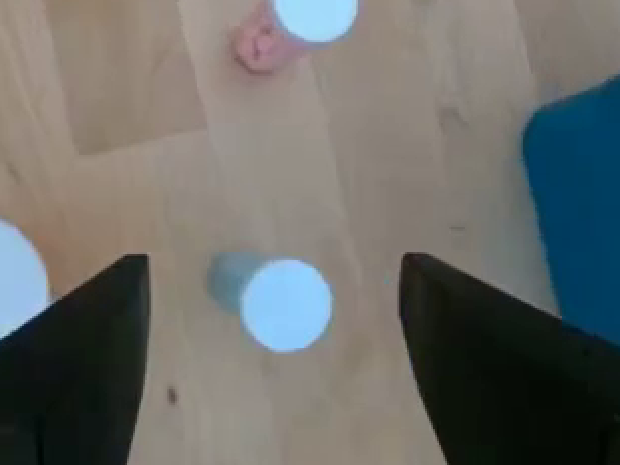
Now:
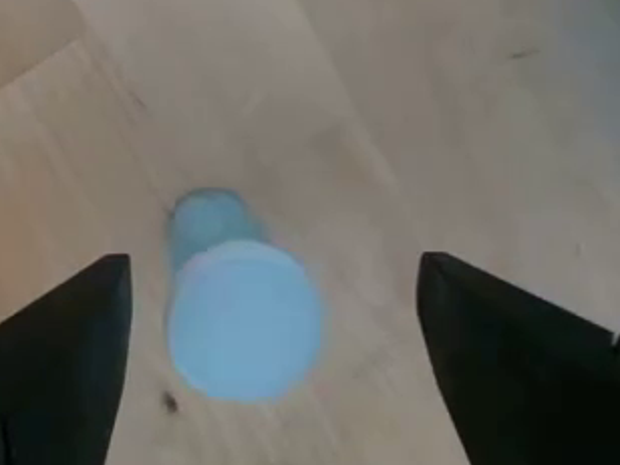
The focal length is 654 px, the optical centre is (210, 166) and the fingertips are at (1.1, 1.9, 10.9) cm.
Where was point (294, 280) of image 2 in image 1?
[318, 292]
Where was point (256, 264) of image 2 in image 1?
[299, 272]
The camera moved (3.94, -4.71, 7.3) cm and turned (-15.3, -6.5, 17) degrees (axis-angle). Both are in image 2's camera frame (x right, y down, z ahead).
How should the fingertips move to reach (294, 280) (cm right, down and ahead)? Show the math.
Match in image 1: (318, 292)
Lens distortion: small
Corrected for the turn = (318, 292) rotated by (15.3, 6.5, -17) degrees = (401, 70)
Parallax in y = 70 - 280 = -210 px
Pixels from centre = 70 - 166 = -96 px
Depth = (focal length * move down - pixels from centre * move ahead) / parallax = (654 * (-4.71) - (-96) * 7.3) / (-210) = (-3080.34 - (-700.8)) / (-210) = -2379.54 / (-210) = 11.3 cm
Right of the camera = (x - centre x) * depth / focal length = (294 - 210) * 11.3 / 654 = 1.5 cm
Down from the camera = (y - centre y) * depth / focal length = (280 - 166) * 11.3 / 654 = 2.0 cm
From the fingertips = (right, down, depth) - fingertips = (1.5, 2.0, 11.3) - (1.1, 1.9, 10.9) = (0.4, 0.1, 0.4) cm
Between the fingers? yes
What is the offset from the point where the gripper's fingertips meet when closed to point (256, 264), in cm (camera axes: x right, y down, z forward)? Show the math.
Match in image 1: (299, 272)
Lens distortion: small
Corrected for the turn = (299, 272) rotated by (15.3, 6.5, -17) degrees = (377, 56)
Parallax in y = 56 - 264 = -208 px
Pixels from centre = 56 - 166 = -110 px
Depth = (focal length * move down - pixels from centre * move ahead) / parallax = (654 * (-4.71) - (-110) * 7.3) / (-208) = (-3080.34 - (-803)) / (-208) = -2277.34 / (-208) = 10.9 cm
Right of the camera = (x - centre x) * depth / focal length = (256 - 210) * 10.9 / 654 = 0.8 cm
Down from the camera = (y - centre y) * depth / focal length = (264 - 166) * 10.9 / 654 = 1.6 cm
From the fingertips = (right, down, depth) - fingertips = (0.8, 1.6, 10.9) - (1.1, 1.9, 10.9) = (-0.3, -0.3, 0.0) cm
Between the fingers? yes
